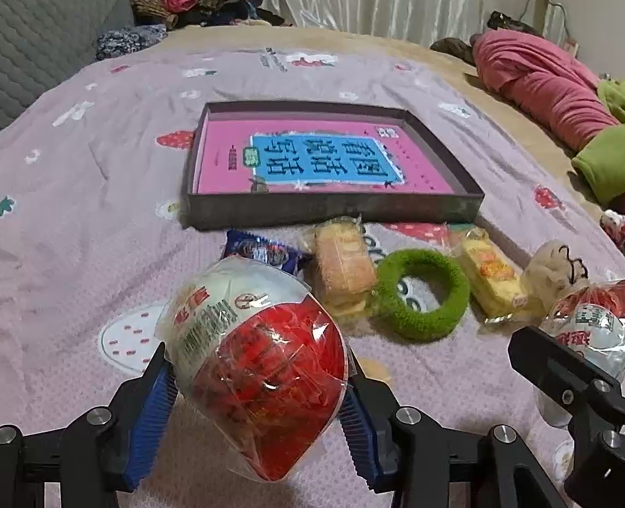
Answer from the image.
**Question:** Depth-wise, the spot at (457, 258) or the spot at (328, 344): which comes first? Answer in a sentence.
**Answer:** Pretty sure it's the spot at (328, 344).

**Question:** Depth-wise, the spot at (316, 87) or the spot at (357, 40): which comes first? Answer in a sentence.
**Answer:** Pretty sure it's the spot at (316, 87).

**Question:** Depth-wise, the spot at (371, 110) or the spot at (400, 457): which comes first? Answer in a sentence.
**Answer:** Pretty sure it's the spot at (400, 457).

**Question:** Tell me if the spot at (281, 35) is beyond 50 centimeters from the camera. Reply YES or NO.
**Answer:** YES.

